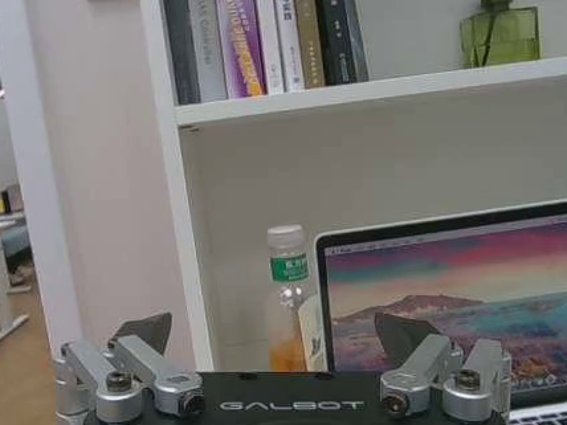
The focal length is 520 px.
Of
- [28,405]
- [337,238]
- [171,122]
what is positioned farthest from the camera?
[28,405]

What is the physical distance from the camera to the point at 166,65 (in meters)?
0.498

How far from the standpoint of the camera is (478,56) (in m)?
0.731

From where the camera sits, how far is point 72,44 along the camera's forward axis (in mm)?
717

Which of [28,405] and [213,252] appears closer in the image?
[213,252]

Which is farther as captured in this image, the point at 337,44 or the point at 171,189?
the point at 337,44

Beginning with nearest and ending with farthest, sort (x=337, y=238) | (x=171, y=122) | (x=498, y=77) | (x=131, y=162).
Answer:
(x=337, y=238), (x=171, y=122), (x=498, y=77), (x=131, y=162)

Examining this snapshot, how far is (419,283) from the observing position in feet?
1.546

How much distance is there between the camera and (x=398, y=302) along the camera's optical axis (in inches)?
18.66

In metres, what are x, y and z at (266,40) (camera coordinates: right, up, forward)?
(-0.018, 0.188, 0.567)

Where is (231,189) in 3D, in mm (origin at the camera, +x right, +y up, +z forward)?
(-77, 33, 759)

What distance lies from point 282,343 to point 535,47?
1.751 ft

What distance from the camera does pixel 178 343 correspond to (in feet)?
2.416

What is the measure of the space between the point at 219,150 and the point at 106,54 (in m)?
0.209

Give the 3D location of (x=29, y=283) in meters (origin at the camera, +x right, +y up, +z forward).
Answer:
(-2.041, -0.576, 4.062)

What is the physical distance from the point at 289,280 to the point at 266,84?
0.217m

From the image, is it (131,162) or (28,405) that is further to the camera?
(28,405)

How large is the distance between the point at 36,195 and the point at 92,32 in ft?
0.811

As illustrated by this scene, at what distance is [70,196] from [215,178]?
0.214 m

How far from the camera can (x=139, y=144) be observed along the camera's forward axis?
2.431 ft

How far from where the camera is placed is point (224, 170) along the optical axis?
0.755 m

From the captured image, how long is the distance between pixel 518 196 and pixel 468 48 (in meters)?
0.235

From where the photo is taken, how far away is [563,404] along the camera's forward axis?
0.518 m
